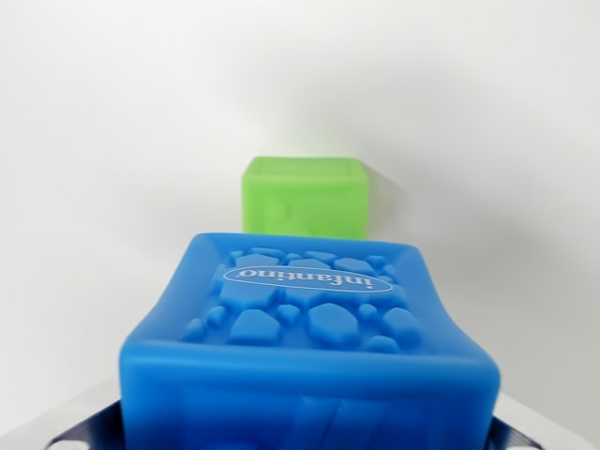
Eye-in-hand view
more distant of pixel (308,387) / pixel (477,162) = Pixel (477,162).
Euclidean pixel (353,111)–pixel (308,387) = 7.5 inches.
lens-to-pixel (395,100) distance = 9.4 inches.
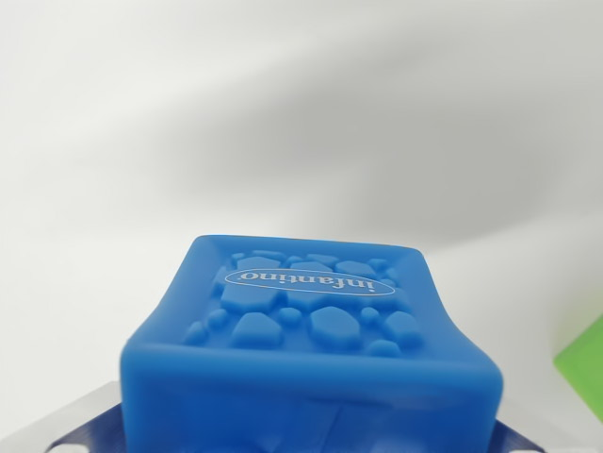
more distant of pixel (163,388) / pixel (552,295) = Pixel (552,295).
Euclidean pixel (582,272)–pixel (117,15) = 9.0 inches.
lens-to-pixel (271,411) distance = 2.8 inches.
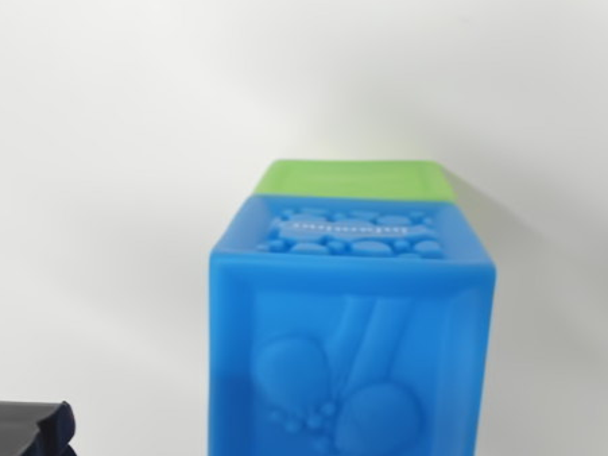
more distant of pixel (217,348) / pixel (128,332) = Pixel (128,332).
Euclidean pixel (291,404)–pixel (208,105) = 4.7 inches.
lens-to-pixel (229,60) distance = 8.5 inches.
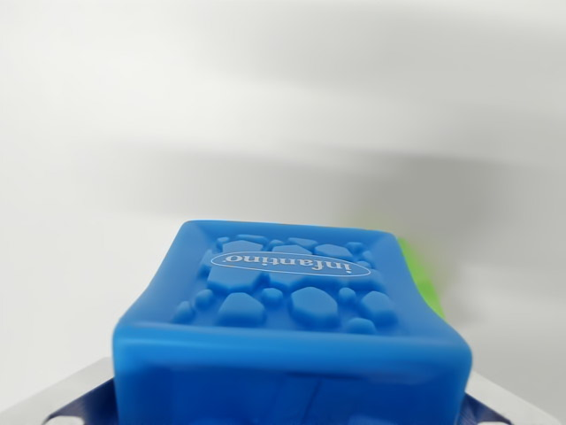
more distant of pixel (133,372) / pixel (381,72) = Pixel (381,72).
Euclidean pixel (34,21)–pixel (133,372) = 8.7 inches.
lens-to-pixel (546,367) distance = 11.1 inches.
